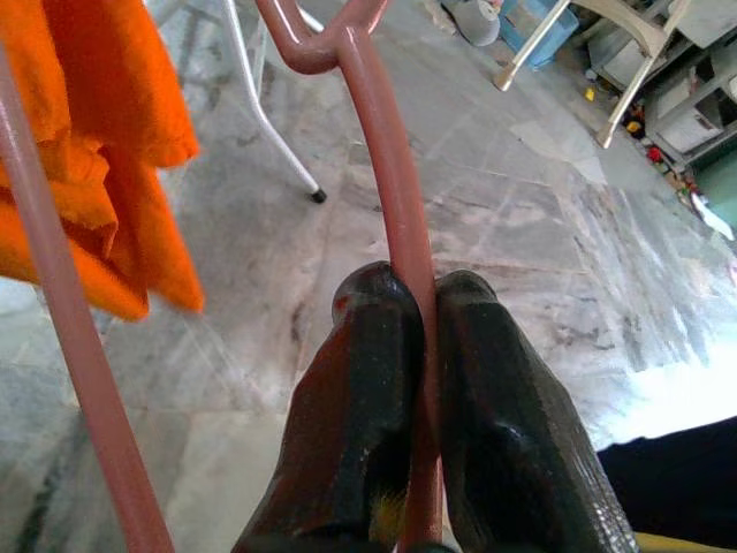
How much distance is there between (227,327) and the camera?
0.81 m

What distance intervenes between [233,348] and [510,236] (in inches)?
32.04

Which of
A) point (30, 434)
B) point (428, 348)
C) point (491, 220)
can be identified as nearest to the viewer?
point (428, 348)

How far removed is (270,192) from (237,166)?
8.4cm

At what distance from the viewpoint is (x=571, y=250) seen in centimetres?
139.1

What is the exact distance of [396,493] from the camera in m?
0.07

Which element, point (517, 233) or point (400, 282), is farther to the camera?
point (517, 233)

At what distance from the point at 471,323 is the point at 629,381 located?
1.42 m

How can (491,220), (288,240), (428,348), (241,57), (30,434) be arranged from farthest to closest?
(491,220) > (288,240) > (241,57) > (30,434) > (428,348)

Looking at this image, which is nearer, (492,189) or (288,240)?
(288,240)

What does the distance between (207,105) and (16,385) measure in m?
0.63

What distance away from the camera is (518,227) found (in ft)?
4.31

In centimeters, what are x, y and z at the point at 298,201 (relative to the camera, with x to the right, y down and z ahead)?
(-15.0, -14.9, 99.3)

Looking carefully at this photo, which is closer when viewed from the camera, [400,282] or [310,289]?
[400,282]

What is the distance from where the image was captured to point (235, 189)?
36.78 inches

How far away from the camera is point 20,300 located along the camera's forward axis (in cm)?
68.5

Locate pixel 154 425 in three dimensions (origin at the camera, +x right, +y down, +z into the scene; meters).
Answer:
(-0.324, 0.233, 0.703)

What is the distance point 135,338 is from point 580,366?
1.04 meters

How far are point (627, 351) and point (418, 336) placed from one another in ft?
4.76

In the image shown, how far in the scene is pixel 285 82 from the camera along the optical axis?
44.16 inches

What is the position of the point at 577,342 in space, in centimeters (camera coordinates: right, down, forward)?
(55.0, 18.8, 123.2)

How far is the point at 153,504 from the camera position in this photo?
11.3cm

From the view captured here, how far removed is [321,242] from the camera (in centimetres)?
97.7
